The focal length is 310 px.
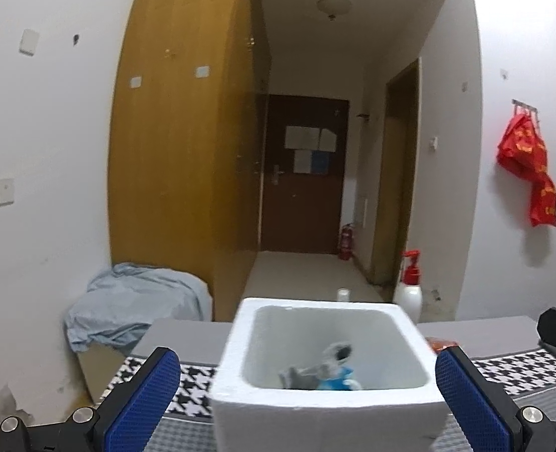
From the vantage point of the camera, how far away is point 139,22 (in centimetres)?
127.4

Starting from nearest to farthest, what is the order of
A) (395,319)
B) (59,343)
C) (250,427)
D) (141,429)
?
(141,429) < (250,427) < (395,319) < (59,343)

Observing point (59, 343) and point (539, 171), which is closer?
point (59, 343)

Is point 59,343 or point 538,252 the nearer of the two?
point 59,343

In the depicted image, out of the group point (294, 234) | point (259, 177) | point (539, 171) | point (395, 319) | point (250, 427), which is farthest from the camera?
point (294, 234)

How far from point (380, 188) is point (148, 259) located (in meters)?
2.18

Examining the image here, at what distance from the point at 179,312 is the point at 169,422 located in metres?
0.93

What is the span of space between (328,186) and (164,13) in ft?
9.82

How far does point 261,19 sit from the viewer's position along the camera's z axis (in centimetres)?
231.6

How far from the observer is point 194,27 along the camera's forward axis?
50.50 inches

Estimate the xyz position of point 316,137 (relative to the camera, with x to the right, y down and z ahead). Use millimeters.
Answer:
(471, -1141, 3814)

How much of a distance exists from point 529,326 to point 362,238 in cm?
288.1

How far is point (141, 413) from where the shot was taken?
0.08 metres

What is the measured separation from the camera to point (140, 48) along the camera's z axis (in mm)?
1302

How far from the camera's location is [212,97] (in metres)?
1.35

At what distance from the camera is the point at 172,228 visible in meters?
1.46

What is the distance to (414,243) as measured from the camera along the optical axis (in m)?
2.01

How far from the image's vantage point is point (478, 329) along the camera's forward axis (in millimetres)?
556

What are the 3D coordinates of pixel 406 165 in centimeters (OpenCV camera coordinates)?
(107.8, -53.7, 242.6)

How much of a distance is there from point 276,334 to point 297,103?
12.561 ft

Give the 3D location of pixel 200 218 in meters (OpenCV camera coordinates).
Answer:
(-0.373, -0.039, 1.448)

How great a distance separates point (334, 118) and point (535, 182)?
2879mm
